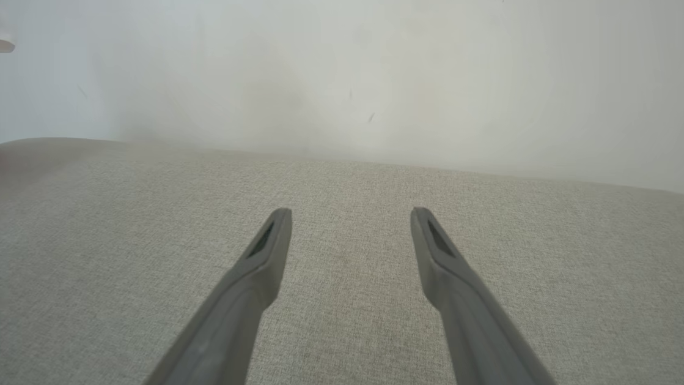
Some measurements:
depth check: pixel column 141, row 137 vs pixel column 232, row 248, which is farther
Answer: pixel column 141, row 137
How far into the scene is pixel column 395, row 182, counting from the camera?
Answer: 0.304 m
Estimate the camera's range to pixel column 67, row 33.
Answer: 0.496 m
